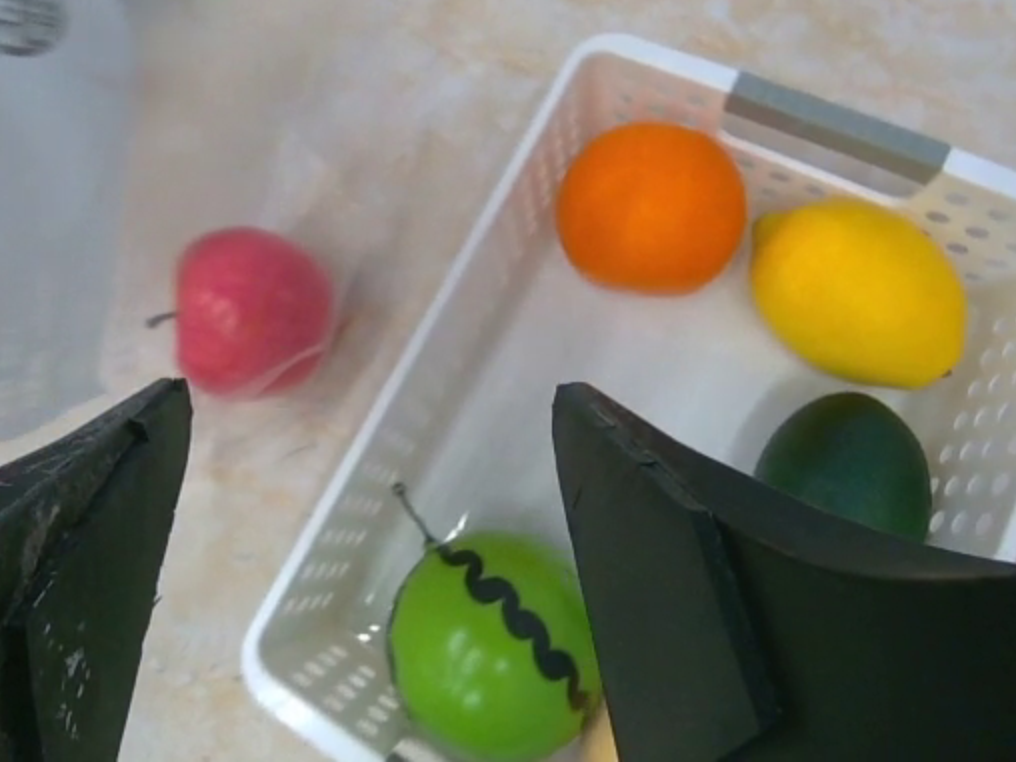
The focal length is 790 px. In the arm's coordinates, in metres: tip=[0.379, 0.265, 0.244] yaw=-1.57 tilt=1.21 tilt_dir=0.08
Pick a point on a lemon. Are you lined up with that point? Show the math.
Lemon: pixel (857, 291)
Going straight down, the gripper lands at: (472, 489)
Offset right in the image: about 0.152 m
Offset up in the image: about 0.065 m
Image right, in the arm's axes = (cos(yaw), sin(yaw)) = (cos(-1.57), sin(-1.57)) = (0.001, -1.000)
Image up, in the arm's axes = (-sin(yaw), cos(yaw)) = (1.000, 0.001)
Move = offset right * image right + offset up * image up = 0.152 * (0.001, -1.000) + 0.065 * (1.000, 0.001) = (0.065, -0.152) m
New position = tip + move = (0.379, 0.265) + (0.065, -0.152) = (0.444, 0.113) m
Distance to move = sqrt(0.065^2 + (-0.152)^2) = 0.165 m
Lined up (within 0.02 m)? 0.165 >= 0.02, so no
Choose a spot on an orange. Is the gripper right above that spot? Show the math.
Orange: pixel (653, 203)
Going straight down, the gripper lands at: (472, 489)
Offset right in the image: about 0.080 m
Offset up in the image: about 0.103 m
Image right, in the arm's axes = (cos(yaw), sin(yaw)) = (cos(-1.57), sin(-1.57)) = (0.001, -1.000)
Image up, in the arm's axes = (-sin(yaw), cos(yaw)) = (1.000, 0.001)
Move = offset right * image right + offset up * image up = 0.080 * (0.001, -1.000) + 0.103 * (1.000, 0.001) = (0.103, -0.080) m
New position = tip + move = (0.379, 0.265) + (0.103, -0.080) = (0.482, 0.185) m
Distance to move = sqrt(0.103^2 + (-0.080)^2) = 0.130 m
Lined up (within 0.02 m)? 0.130 >= 0.02, so no
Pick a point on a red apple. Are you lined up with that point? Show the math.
Red apple: pixel (257, 297)
Going straight down, the gripper lands at: (472, 489)
Offset right in the image: about -0.087 m
Offset up in the image: about 0.077 m
Image right, in the arm's axes = (cos(yaw), sin(yaw)) = (cos(-1.57), sin(-1.57)) = (0.001, -1.000)
Image up, in the arm's axes = (-sin(yaw), cos(yaw)) = (1.000, 0.001)
Move = offset right * image right + offset up * image up = -0.087 * (0.001, -1.000) + 0.077 * (1.000, 0.001) = (0.077, 0.087) m
New position = tip + move = (0.379, 0.265) + (0.077, 0.087) = (0.456, 0.352) m
Distance to move = sqrt(0.077^2 + 0.087^2) = 0.116 m
Lined up (within 0.02 m)? 0.116 >= 0.02, so no
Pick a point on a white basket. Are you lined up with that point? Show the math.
White basket: pixel (515, 327)
Going straight down, the gripper lands at: (472, 489)
Offset right in the image: about 0.022 m
Offset up in the image: about 0.076 m
Image right, in the arm's axes = (cos(yaw), sin(yaw)) = (cos(-1.57), sin(-1.57)) = (0.001, -1.000)
Image up, in the arm's axes = (-sin(yaw), cos(yaw)) = (1.000, 0.001)
Move = offset right * image right + offset up * image up = 0.022 * (0.001, -1.000) + 0.076 * (1.000, 0.001) = (0.076, -0.022) m
New position = tip + move = (0.379, 0.265) + (0.076, -0.022) = (0.455, 0.243) m
Distance to move = sqrt(0.076^2 + (-0.022)^2) = 0.079 m
Lined up (within 0.02 m)? 0.079 >= 0.02, so no
